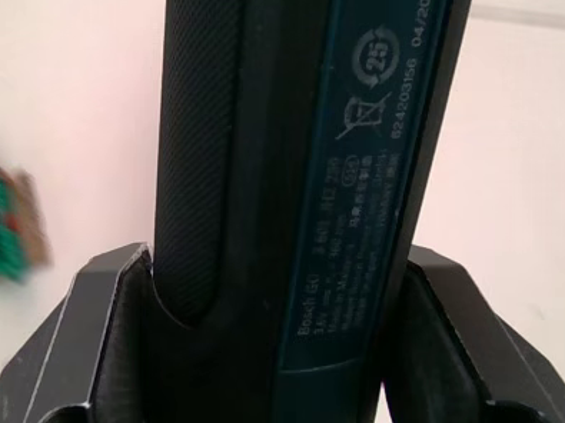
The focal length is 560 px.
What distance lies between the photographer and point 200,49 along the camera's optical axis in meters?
0.06

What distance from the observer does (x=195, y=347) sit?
2.86 inches

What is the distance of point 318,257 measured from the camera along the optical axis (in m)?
0.07

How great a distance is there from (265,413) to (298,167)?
0.03 meters

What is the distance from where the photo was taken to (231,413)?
74 mm

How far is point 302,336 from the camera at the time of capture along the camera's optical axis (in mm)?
69

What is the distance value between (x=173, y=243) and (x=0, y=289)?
154mm

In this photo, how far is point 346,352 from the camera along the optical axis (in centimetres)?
7.3

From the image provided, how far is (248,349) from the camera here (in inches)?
2.75

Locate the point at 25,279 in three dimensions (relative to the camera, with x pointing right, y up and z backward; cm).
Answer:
(-9.4, -2.5, -19.5)

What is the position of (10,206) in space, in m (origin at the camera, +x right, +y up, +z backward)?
(-0.099, 0.002, -0.196)

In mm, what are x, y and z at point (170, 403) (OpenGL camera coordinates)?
(-16, -27, -78)

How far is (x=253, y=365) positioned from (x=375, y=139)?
0.03 m

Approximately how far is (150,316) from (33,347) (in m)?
0.02

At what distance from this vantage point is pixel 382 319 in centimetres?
7.4

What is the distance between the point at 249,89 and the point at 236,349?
0.105 ft

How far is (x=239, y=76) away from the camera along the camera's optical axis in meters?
0.06
